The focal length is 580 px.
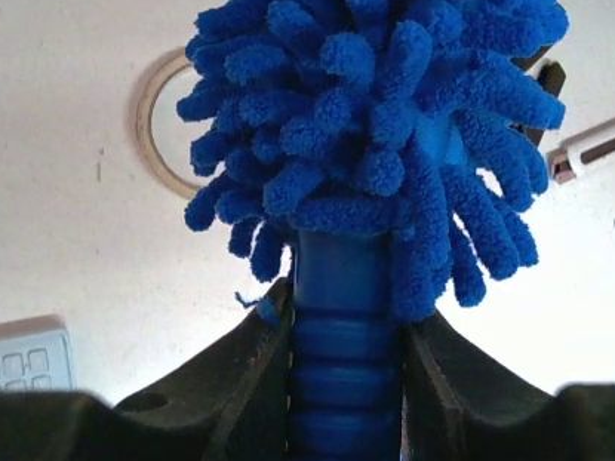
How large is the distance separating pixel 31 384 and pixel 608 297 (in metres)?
0.39

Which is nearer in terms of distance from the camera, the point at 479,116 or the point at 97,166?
the point at 479,116

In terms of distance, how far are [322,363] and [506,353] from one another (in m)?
0.32

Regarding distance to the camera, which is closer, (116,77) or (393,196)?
(393,196)

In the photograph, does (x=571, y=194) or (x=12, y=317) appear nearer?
(x=12, y=317)

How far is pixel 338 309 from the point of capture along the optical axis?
0.369ft

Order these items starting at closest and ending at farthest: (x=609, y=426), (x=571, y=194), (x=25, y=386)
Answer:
(x=609, y=426)
(x=25, y=386)
(x=571, y=194)

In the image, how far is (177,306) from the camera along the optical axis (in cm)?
32.9

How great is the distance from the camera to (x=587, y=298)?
0.42 m

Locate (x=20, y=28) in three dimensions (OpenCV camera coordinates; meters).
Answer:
(-0.152, -0.107, 0.317)

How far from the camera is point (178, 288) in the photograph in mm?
330

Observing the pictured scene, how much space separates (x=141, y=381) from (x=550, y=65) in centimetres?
35.1

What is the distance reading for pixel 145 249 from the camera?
326 mm

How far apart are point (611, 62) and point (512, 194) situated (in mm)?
411

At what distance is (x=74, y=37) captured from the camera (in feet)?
1.07

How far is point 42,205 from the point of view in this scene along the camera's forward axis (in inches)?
12.31

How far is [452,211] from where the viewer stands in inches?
4.34

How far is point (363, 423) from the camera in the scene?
0.11m

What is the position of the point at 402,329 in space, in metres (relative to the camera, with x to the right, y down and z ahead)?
(0.019, 0.020, 0.115)

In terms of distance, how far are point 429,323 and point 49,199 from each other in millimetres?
259

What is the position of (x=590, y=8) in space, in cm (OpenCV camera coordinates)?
(22.7, -17.8, 44.6)

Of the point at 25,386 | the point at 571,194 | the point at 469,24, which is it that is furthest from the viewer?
the point at 571,194

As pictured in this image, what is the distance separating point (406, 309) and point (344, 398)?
21 millimetres
